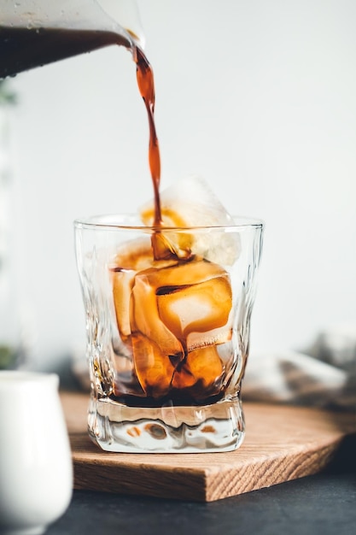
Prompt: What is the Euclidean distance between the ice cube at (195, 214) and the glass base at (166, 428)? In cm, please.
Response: 9.6 centimeters.

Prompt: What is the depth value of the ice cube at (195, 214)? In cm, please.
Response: 55.8 centimeters.

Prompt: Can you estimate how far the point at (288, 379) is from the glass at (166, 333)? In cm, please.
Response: 16.7 centimeters.

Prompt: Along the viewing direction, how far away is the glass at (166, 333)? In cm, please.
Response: 54.3 centimeters.

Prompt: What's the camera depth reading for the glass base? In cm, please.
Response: 54.6 centimeters.

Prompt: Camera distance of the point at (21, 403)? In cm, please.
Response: 46.4 centimeters.

